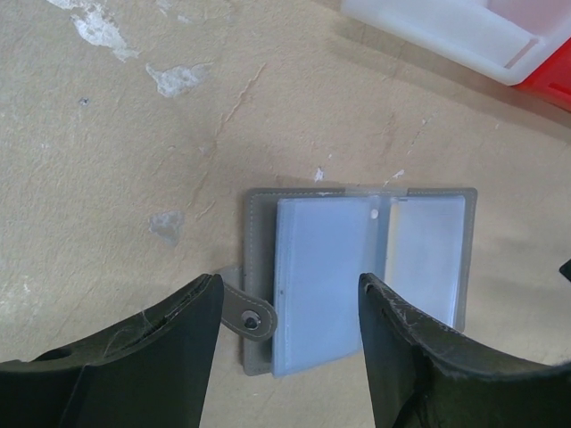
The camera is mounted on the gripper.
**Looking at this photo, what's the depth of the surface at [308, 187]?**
21.0cm

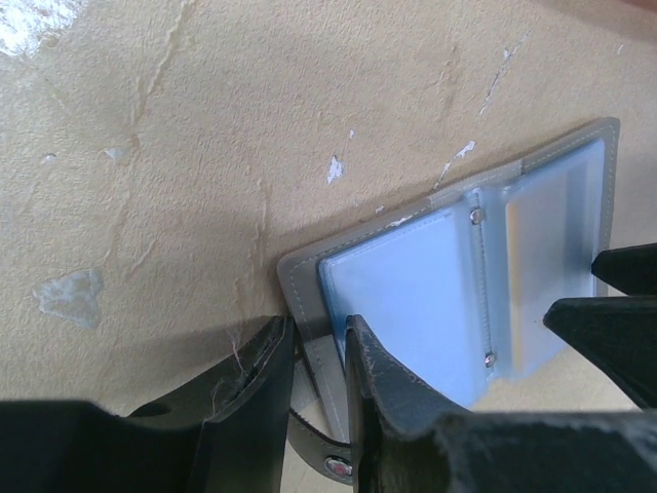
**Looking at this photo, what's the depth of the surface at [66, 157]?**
11.3cm

